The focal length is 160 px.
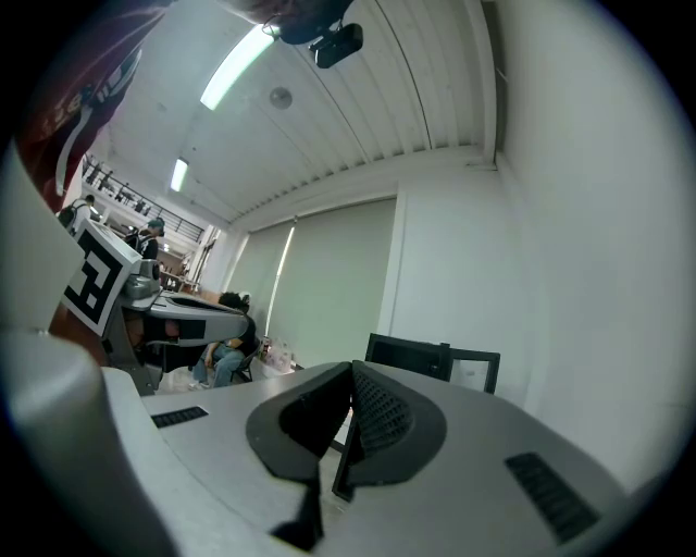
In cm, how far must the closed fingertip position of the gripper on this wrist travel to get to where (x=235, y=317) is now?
12.8

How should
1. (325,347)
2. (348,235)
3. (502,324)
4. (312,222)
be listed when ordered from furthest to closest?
(312,222) → (348,235) → (325,347) → (502,324)

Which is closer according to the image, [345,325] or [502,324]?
[502,324]

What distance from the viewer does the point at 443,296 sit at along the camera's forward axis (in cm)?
116.8

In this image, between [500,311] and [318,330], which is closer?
[500,311]

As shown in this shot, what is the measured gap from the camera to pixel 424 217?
1572 mm

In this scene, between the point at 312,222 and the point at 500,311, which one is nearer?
the point at 500,311

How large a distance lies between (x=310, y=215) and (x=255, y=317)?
2.044m

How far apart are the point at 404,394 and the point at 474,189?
214.8 centimetres

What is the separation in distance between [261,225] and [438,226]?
11.612 ft

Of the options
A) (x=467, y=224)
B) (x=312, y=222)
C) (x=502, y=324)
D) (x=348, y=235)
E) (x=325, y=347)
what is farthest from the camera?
(x=312, y=222)

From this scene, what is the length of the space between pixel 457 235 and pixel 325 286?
1.532m

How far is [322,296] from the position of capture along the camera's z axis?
1966mm

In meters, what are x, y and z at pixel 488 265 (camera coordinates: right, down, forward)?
(1.086, -0.101, 1.081)

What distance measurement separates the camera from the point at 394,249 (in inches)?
61.77

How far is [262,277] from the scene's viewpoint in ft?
9.304

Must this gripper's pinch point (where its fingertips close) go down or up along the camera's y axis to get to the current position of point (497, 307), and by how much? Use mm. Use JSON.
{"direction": "down", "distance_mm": 151}

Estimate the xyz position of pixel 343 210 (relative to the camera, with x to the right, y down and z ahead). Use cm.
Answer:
(-13.7, -107.9, 248.5)

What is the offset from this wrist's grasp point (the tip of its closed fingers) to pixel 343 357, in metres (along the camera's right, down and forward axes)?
(-0.077, 0.708, 1.393)

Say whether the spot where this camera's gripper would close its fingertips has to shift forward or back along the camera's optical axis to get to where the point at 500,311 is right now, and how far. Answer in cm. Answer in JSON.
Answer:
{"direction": "forward", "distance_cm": 80.6}

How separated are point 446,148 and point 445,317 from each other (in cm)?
220.8

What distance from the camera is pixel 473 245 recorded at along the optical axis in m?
1.212

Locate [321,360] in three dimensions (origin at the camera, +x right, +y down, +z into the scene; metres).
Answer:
(-0.318, 0.857, 1.599)

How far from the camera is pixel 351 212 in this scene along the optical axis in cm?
237.4

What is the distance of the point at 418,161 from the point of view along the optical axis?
6.139 feet

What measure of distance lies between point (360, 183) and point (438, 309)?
6.713 feet

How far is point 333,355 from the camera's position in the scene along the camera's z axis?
5.124ft
